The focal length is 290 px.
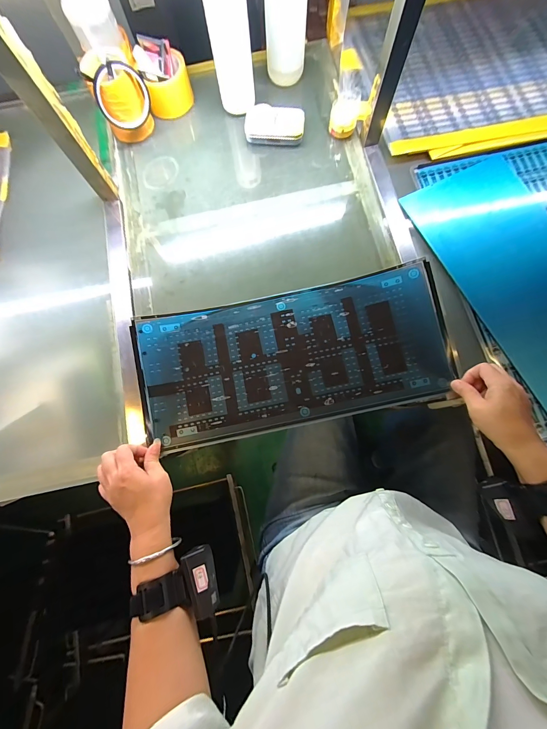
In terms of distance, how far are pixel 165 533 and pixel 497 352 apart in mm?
564

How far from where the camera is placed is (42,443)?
470 millimetres

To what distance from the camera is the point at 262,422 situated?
0.450m

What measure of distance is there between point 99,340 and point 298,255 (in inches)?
14.78

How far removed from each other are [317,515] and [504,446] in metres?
0.282

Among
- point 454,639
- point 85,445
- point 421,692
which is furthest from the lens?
point 85,445

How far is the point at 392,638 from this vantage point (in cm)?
18.8

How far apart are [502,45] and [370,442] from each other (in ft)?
3.431

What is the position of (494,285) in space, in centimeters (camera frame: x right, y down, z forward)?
(45.0, -16.1, 58.2)

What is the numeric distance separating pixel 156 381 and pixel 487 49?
2.909 feet

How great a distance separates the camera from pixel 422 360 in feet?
1.503

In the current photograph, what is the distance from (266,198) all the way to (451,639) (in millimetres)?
607

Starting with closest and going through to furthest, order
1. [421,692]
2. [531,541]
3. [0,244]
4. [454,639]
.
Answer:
[421,692], [454,639], [531,541], [0,244]

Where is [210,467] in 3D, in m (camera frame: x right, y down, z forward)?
(-0.267, 0.439, 1.212)

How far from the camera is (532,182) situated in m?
0.503

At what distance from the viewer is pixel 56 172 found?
546 mm

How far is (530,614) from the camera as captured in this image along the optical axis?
203 mm

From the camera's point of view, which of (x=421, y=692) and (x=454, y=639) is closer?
(x=421, y=692)

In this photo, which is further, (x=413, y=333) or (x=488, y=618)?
(x=413, y=333)

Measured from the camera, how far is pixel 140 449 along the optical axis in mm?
422

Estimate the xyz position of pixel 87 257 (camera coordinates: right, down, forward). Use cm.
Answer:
(-33.3, -19.3, 51.1)

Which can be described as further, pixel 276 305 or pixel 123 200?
pixel 123 200

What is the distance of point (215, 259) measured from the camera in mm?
510
